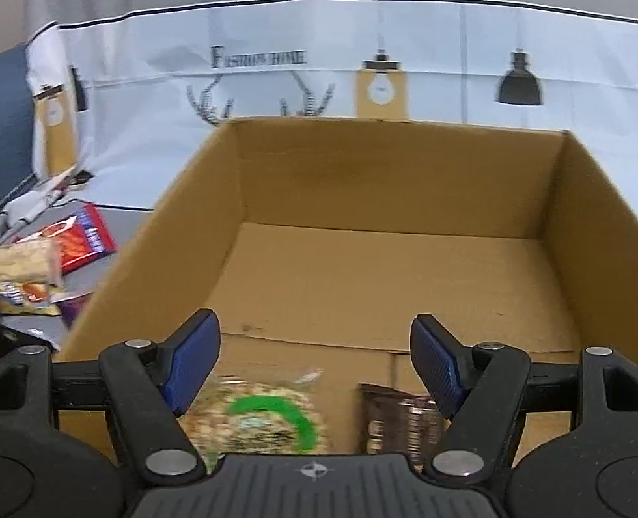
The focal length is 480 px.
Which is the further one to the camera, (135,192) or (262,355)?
(135,192)

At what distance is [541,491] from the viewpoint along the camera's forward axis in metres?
0.052

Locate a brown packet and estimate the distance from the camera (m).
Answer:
[401, 422], 0.268 m

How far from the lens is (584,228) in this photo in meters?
0.316

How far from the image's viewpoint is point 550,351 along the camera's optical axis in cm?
30.6

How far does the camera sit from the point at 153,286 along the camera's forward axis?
0.273 meters

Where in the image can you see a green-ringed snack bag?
(254, 418)

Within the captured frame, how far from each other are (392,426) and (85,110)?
0.588m

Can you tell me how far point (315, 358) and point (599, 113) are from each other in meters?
0.459

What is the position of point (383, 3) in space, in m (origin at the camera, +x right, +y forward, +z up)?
(0.077, 0.519, 0.301)

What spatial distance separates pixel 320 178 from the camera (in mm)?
399

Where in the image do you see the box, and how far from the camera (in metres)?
(620, 226), 0.264 metres

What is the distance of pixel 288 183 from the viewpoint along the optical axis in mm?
407

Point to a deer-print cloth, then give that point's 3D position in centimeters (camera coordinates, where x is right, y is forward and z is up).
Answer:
(450, 71), at (15.7, 53.0, 21.9)

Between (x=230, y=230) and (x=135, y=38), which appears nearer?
(x=230, y=230)

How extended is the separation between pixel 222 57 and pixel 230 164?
0.868ft

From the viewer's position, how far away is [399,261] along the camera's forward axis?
1.297ft

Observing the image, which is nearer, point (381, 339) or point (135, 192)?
point (381, 339)

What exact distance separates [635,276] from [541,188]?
150 mm

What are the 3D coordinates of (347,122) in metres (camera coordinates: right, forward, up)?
(0.022, 0.365, 0.105)

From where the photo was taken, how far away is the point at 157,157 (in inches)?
23.36
